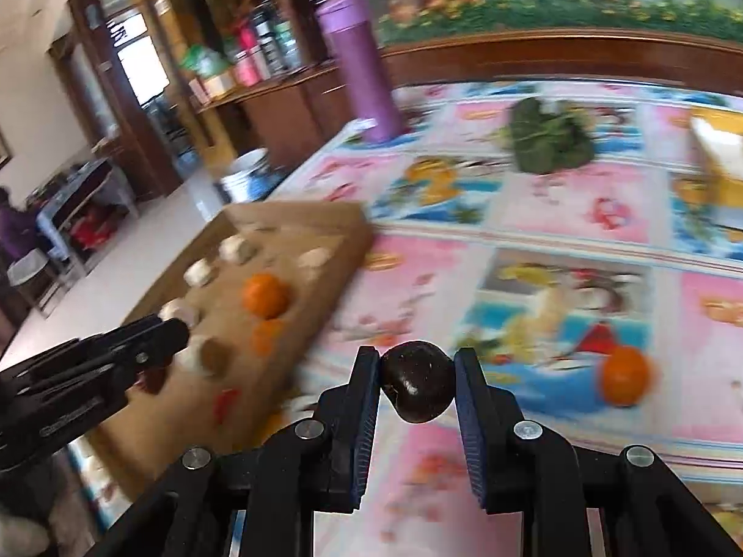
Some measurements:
Is the loose orange @ (624,374) neither left of the centre nor in the exact middle of the photo?
a. no b. yes
b. yes
Towing the loose orange @ (624,374) and the dark round fruit @ (418,379) away from the lens together, is the dark round fruit @ (418,379) the trailing one?
a. no b. yes
b. yes
Would the loose orange @ (624,374) need a longer hook than the dark round fruit @ (418,379) to pull it in to the camera?
a. no b. yes
b. yes
Scanning the image like a line of Arabic text, which would you come to first, the loose orange @ (624,374) or the dark round fruit @ (418,379)?
a. the loose orange b. the dark round fruit
a. the loose orange
